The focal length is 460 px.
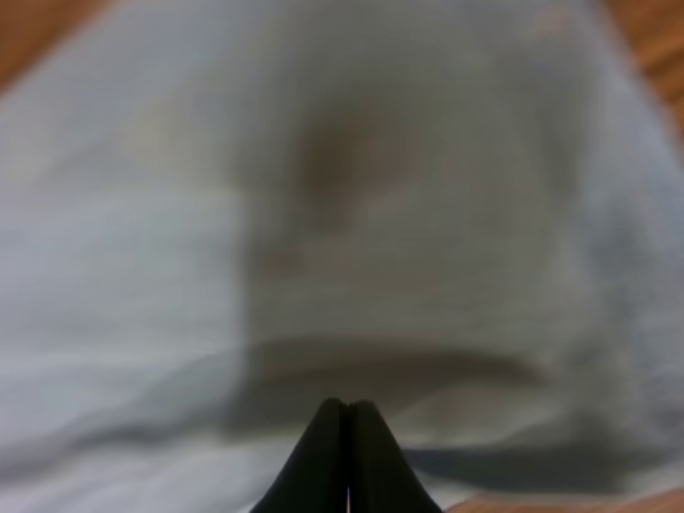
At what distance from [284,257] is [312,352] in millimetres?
34

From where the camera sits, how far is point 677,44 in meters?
0.11

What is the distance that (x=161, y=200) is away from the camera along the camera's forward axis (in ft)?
0.44

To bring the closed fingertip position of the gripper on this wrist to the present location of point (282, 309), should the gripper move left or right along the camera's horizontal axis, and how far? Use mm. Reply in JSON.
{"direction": "left", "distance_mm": 19}

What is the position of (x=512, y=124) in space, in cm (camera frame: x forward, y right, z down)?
(12.0, 4.5, -3.5)

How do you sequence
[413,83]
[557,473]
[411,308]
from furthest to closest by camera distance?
[557,473], [411,308], [413,83]

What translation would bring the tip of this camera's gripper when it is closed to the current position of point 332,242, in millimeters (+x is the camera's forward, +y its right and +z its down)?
(40, -3, -38)

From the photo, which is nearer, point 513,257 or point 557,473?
point 513,257

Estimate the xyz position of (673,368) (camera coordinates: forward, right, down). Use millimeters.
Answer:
(144, 104, 35)

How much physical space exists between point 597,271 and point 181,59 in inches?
5.09

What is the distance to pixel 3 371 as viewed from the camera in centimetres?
15.9

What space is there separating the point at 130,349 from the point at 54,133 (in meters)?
0.07

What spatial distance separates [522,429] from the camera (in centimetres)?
15.6

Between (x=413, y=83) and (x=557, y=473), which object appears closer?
(x=413, y=83)

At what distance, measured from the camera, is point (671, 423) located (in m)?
0.15

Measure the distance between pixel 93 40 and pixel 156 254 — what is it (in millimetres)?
59

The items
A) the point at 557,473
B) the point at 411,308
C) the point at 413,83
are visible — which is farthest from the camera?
the point at 557,473

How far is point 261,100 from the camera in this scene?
4.79 inches

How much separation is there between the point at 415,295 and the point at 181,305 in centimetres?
7.3

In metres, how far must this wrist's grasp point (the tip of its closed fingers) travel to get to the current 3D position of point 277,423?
0.07

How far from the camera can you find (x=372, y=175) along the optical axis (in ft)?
0.42

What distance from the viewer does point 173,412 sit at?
0.16m

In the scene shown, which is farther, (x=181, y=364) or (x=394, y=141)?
(x=181, y=364)

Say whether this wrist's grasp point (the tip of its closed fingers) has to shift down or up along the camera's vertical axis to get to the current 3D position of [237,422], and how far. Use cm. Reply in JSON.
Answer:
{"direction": "down", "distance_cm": 2.3}

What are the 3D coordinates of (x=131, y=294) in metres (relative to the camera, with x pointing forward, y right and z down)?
(0.145, -0.066, 0.012)

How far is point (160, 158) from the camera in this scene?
0.13 m

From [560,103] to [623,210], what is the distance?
36 millimetres
